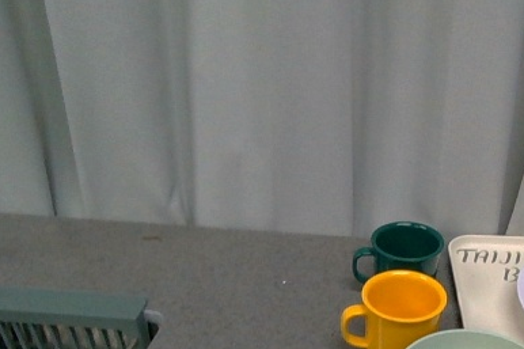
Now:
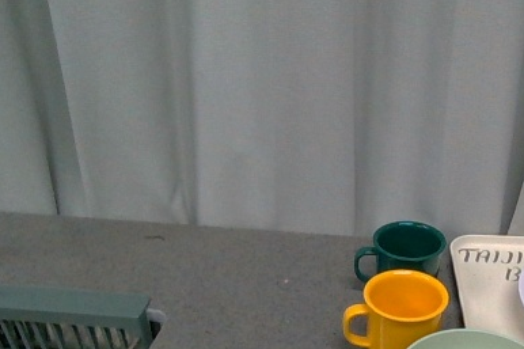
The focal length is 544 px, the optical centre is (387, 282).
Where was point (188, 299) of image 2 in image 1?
[185, 300]
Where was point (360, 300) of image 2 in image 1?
[358, 301]
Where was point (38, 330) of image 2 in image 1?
[35, 332]
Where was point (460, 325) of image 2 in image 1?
[459, 325]
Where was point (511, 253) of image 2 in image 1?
[509, 253]
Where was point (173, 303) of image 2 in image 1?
[170, 304]
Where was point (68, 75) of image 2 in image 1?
[65, 76]
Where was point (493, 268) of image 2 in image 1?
[491, 268]
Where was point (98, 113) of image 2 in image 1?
[95, 114]
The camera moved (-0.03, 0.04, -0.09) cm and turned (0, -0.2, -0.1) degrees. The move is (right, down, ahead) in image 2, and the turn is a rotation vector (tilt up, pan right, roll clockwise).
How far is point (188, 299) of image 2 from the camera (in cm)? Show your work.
In image 1: (185, 300)
Lens distortion: small
Corrected for the turn = (185, 300) rotated by (0, 0.2, 0.1) degrees = (187, 300)
Disparity in x = 187 - 188 = -1 px, too small to triangulate
Depth by eye ~ 58.3 cm
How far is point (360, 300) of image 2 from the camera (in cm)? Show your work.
In image 1: (358, 301)
Lens distortion: small
Corrected for the turn = (358, 301) rotated by (0, 0.2, 0.1) degrees = (360, 301)
Disparity in y = 301 - 300 = 1 px, too small to triangulate
Depth by eye ~ 59.5 cm
